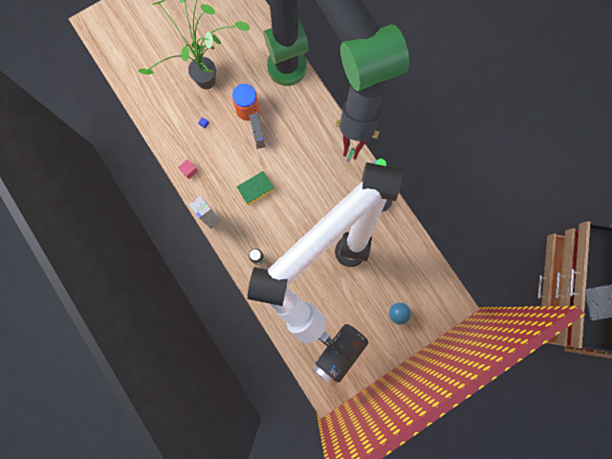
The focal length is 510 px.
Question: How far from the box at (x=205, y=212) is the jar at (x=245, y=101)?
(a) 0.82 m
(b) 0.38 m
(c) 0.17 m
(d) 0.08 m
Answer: b

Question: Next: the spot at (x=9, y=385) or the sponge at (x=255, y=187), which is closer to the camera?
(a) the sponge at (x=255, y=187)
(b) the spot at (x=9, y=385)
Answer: a

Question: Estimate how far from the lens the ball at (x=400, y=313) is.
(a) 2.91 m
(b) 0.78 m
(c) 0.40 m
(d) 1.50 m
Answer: d

